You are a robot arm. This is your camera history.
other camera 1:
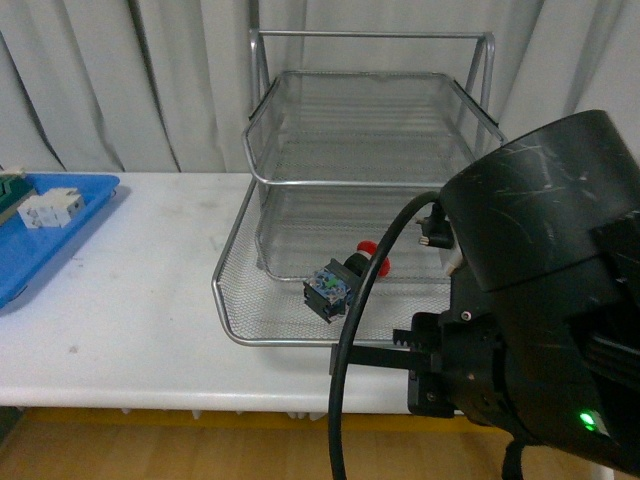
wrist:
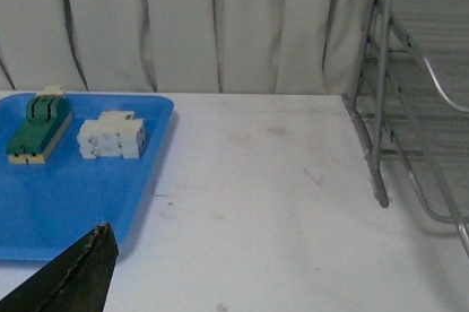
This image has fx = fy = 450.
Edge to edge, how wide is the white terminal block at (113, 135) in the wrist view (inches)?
Roughly 3.3 in.

